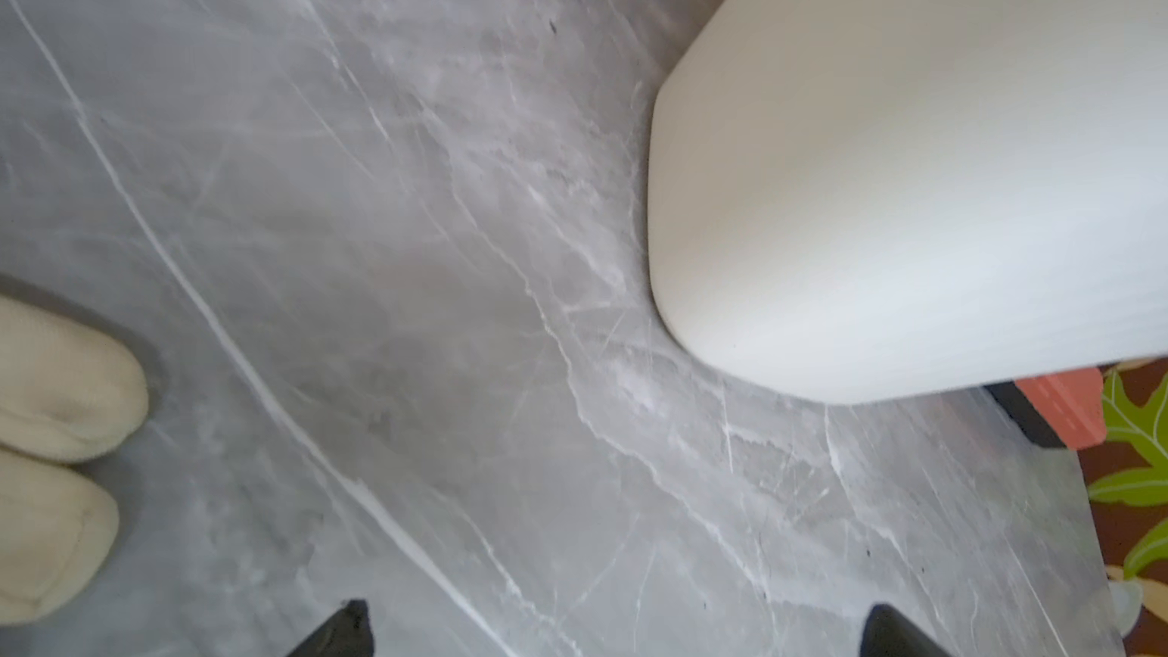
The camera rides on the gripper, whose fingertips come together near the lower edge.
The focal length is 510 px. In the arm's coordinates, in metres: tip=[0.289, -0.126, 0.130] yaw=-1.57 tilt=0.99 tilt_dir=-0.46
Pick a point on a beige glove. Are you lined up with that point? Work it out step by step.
Beige glove: pixel (13, 376)
Where the gripper would land if lowered vertically: (432, 604)
Gap right in the picture ≈ -0.121 m
Gap up in the picture ≈ 0.055 m
Picture right, in the arm's axes = (cos(yaw), sin(yaw)) = (cos(-1.57), sin(-1.57)) = (0.001, -1.000)
Picture up, in the arm's axes = (-sin(yaw), cos(yaw)) = (1.000, 0.001)
Move = gap right × picture right + gap up × picture up = -0.121 × (0.001, -1.000) + 0.055 × (1.000, 0.001) = (0.055, 0.121) m
Goal = tip + move = (0.289, -0.126) + (0.055, 0.121) = (0.344, -0.005) m
Distance to move = √(0.055² + 0.121²) = 0.133 m
Lined up (within 0.02 m)? 0.133 ≥ 0.02, so no
